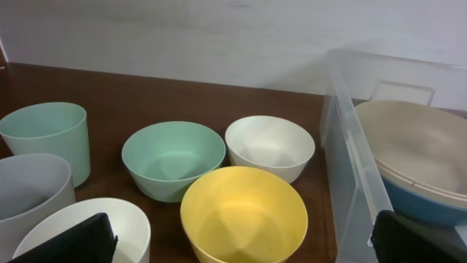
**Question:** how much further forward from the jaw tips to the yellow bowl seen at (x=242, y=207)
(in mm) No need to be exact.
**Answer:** 167 mm

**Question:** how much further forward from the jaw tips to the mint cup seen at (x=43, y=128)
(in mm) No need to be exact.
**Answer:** 209 mm

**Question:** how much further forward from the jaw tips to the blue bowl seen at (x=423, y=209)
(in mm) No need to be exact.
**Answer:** 148 mm

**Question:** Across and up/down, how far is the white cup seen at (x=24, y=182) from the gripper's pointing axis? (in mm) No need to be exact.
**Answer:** Left 196 mm / down 75 mm

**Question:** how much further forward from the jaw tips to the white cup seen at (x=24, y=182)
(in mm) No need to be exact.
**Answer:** 122 mm

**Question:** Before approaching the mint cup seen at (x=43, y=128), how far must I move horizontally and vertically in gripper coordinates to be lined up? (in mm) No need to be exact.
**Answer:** Left 236 mm / down 64 mm

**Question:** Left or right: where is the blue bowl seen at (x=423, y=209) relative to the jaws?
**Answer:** Right

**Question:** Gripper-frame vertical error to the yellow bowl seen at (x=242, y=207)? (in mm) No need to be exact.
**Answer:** Down 142 mm

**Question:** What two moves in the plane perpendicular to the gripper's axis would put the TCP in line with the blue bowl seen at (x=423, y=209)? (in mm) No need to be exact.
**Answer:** Right 187 mm / down 128 mm

